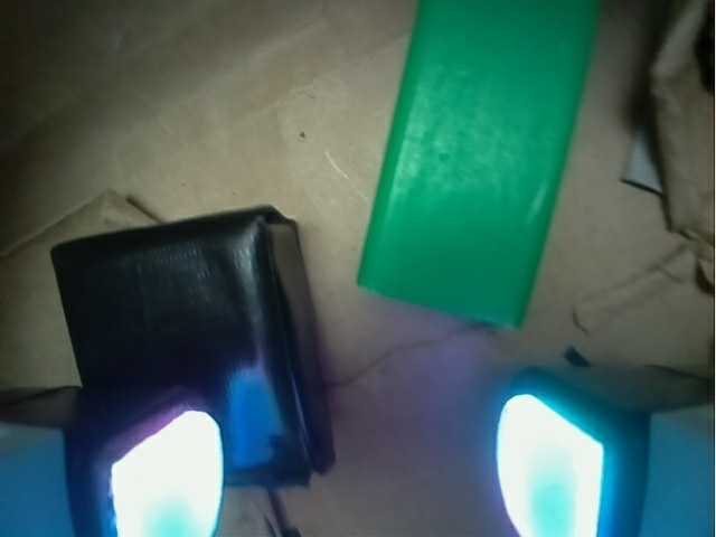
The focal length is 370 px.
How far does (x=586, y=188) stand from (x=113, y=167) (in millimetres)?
100

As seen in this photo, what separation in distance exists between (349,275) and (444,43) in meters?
0.045

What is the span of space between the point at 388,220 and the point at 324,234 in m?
0.018

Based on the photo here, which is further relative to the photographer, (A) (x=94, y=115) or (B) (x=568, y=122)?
(A) (x=94, y=115)

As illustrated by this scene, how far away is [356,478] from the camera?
0.076m

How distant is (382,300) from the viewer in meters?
0.075

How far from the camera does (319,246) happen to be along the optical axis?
76 mm

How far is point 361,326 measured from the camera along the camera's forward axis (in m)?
0.076

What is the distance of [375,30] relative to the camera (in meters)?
0.073

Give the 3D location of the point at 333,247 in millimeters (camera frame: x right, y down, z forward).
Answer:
(-1, -5, 76)

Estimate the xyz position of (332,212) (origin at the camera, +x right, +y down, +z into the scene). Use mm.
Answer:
(-2, -13, 76)

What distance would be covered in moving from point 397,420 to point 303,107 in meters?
0.068

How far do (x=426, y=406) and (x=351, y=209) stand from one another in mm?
43

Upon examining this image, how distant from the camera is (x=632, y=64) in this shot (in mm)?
66

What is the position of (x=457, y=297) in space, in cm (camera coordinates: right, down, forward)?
(1.9, 0.4, 6.0)

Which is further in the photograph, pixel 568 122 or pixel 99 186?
pixel 99 186

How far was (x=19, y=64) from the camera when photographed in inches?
3.01

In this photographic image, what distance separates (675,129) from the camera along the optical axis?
6.3 centimetres

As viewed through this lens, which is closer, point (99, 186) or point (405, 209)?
point (405, 209)

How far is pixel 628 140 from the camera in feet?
0.221
